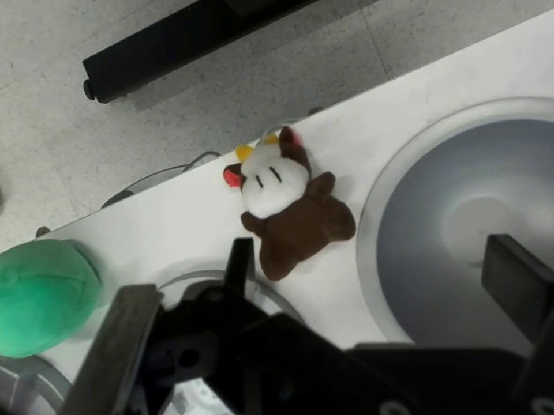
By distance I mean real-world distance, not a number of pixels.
The point at [418, 399] and the point at [319, 89] are 65.3 cm apart.
The point at [319, 89] is at a depth of 68.4 cm.
The depth of the point at [306, 157] exceeds that of the point at [109, 357] by 15.3 cm.
The camera depth at the point at [288, 191] is 23.1 cm.
The point at [418, 399] lies at roughly 7.3 cm from the camera.
In the comparison between the point at [456, 353] and the point at [263, 21], the closer to the camera is the point at [456, 353].
Measured in 3D, the distance from the point at [456, 353] to the point at [263, 21] is 59.5 cm.
A string stretched from the point at [306, 157] to the point at [109, 357] would measure 17.3 cm.
